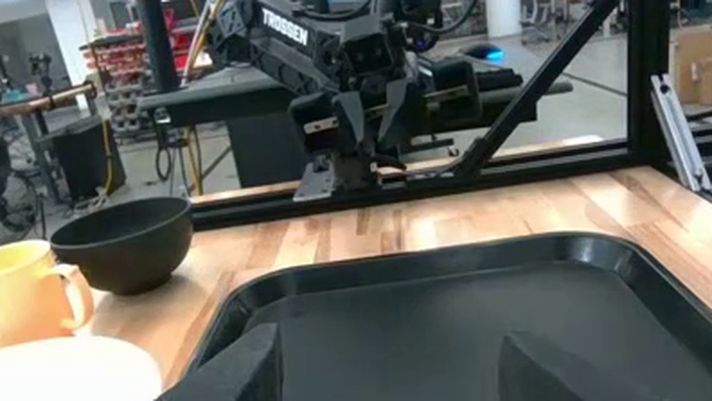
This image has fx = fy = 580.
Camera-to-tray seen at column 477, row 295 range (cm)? 51.9 centimetres
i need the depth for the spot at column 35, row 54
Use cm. 437.2 centimetres
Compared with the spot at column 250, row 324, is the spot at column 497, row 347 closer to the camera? yes
